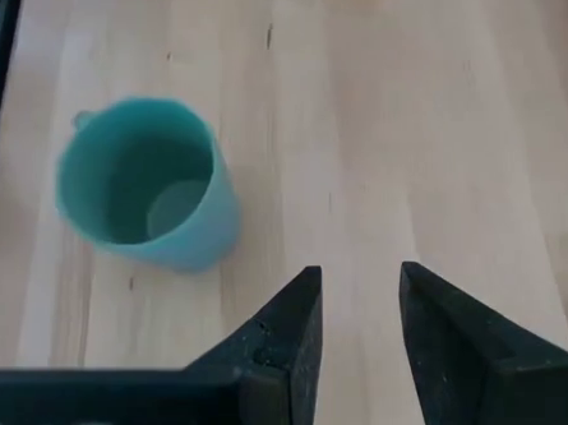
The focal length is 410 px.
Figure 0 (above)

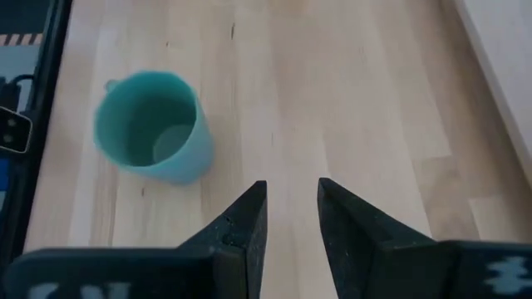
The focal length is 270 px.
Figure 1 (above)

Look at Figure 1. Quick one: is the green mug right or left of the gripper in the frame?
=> left
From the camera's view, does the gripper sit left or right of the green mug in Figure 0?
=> right
